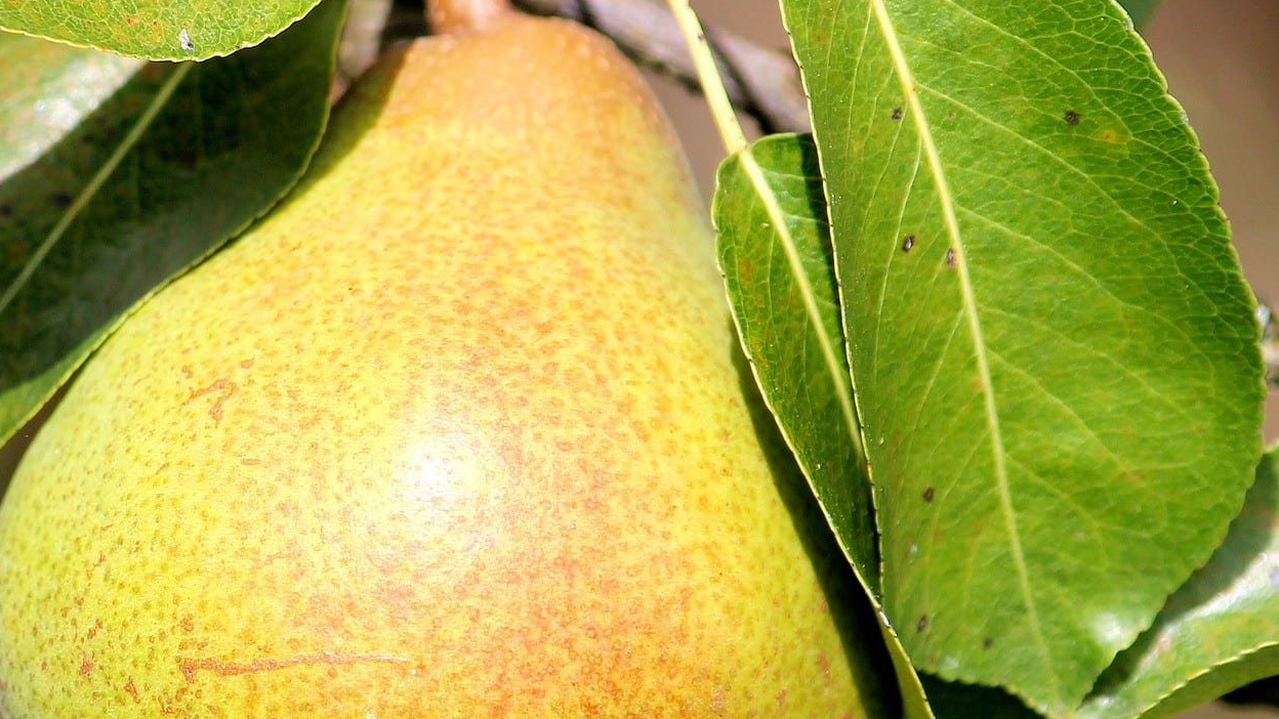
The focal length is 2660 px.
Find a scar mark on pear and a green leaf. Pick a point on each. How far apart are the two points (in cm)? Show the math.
Scar mark on pear: at (280, 662), depth ≈ 21.1 cm
Green leaf: at (1014, 270), depth ≈ 22.0 cm
Offset in the image plane ≈ 6.7 cm
Depth offset = 22.0 - 21.1 = 0.9 cm
Straight-line distance = sqrt(offset in the image plane^2 + depth offset^2) = sqrt(6.7^2 + 0.9^2) = 6.8 cm
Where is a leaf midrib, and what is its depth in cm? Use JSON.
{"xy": [953, 229], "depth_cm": 22.0}
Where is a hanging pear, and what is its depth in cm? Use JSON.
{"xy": [439, 589], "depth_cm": 21.2}
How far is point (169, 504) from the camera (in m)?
0.219
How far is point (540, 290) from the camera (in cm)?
22.6
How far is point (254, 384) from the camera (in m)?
0.221
